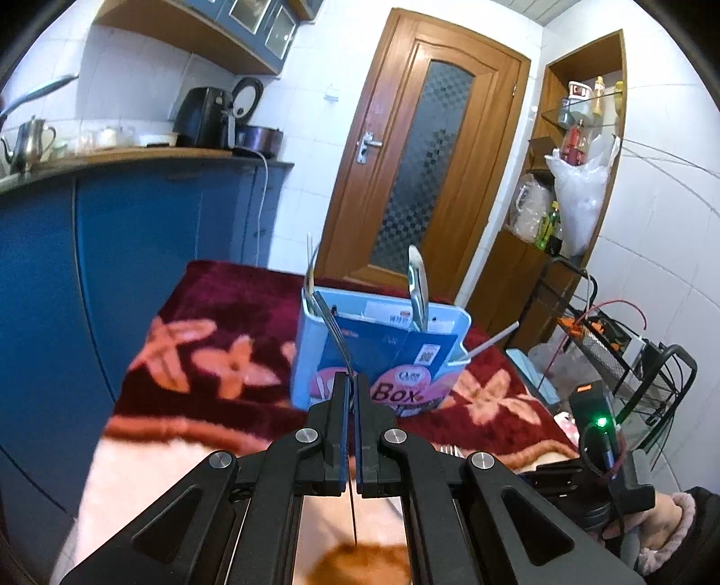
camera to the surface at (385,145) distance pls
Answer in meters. about 1.271 m
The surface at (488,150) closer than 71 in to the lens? yep
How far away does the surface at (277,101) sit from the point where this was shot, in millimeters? about 1208 mm
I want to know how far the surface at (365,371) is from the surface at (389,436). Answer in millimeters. about 166 mm
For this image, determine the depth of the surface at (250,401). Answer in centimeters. about 27.4 cm
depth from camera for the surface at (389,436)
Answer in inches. about 3.1 in
